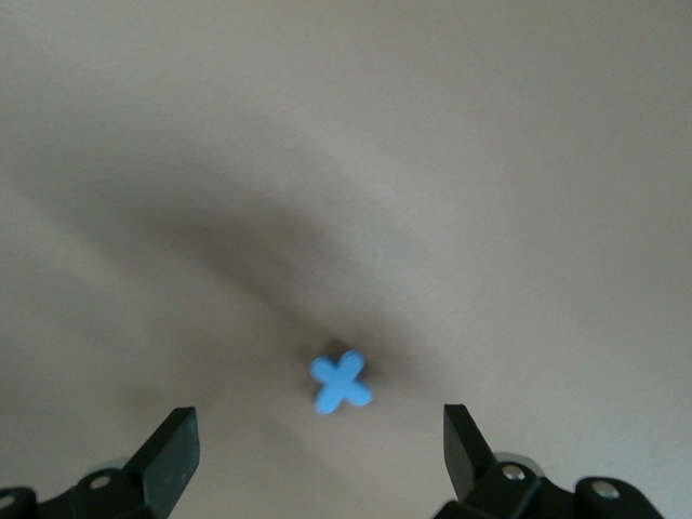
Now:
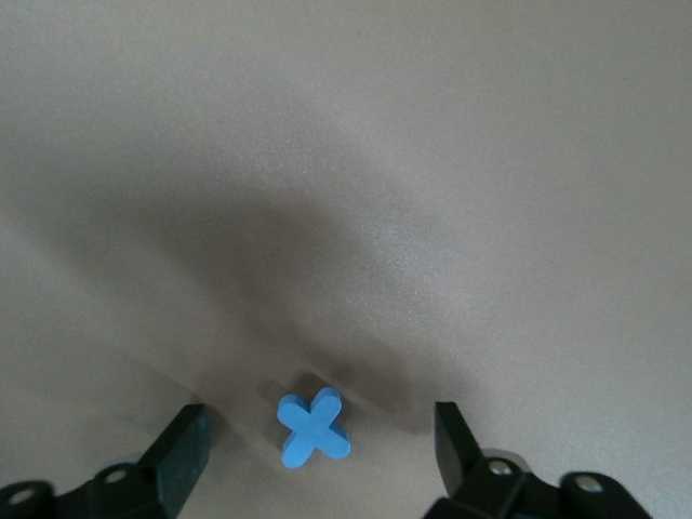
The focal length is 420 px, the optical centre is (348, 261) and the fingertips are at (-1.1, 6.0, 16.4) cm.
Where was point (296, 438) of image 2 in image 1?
[327, 390]
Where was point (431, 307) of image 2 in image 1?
[422, 301]
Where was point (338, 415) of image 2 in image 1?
[361, 371]
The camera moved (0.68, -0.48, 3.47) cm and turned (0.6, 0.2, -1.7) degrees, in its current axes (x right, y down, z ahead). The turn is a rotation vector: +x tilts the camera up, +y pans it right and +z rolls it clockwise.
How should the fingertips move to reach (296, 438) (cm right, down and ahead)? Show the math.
Match in image 1: (327, 390)
Lens distortion: small
Without the rotation = (327, 390) rotated by (-0.6, -0.2, 1.7) degrees = (322, 394)
Disparity in y = 394 - 438 = -44 px
Pixels from centre = 394 - 261 = 133 px
Depth = (focal length * move down - pixels from centre * move ahead) / disparity = (420 * (-0.48) - 133 * 3.47) / (-44) = (-201.6 - 461.51) / (-44) = -663.11 / (-44) = 15.1 cm
Right of the camera = (x - centre x) * depth / focal length = (296 - 348) * 15.1 / 420 = -1.9 cm
Down from the camera = (y - centre y) * depth / focal length = (438 - 261) * 15.1 / 420 = 6.4 cm
From the fingertips = (right, down, depth) - fingertips = (-1.9, 6.4, 15.1) - (-1.1, 6.0, 16.4) = (-0.8, 0.4, -1.3) cm
Between the fingers? yes
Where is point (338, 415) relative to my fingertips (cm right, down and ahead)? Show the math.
Match in image 1: (361, 371)
Lens distortion: small
Without the rotation = (361, 371) rotated by (-0.6, -0.2, 1.7) degrees = (356, 376)
Disparity in y = 376 - 415 = -39 px
Pixels from centre = 376 - 261 = 115 px
Depth = (focal length * move down - pixels from centre * move ahead) / disparity = (420 * (-0.48) - 115 * 3.47) / (-39) = (-201.6 - 399.05) / (-39) = -600.65 / (-39) = 15.4 cm
Right of the camera = (x - centre x) * depth / focal length = (338 - 348) * 15.4 / 420 = -0.4 cm
Down from the camera = (y - centre y) * depth / focal length = (415 - 261) * 15.4 / 420 = 5.6 cm
From the fingertips = (right, down, depth) - fingertips = (-0.4, 5.6, 15.4) - (-1.1, 6.0, 16.4) = (0.7, -0.4, -1.0) cm
Between the fingers? yes
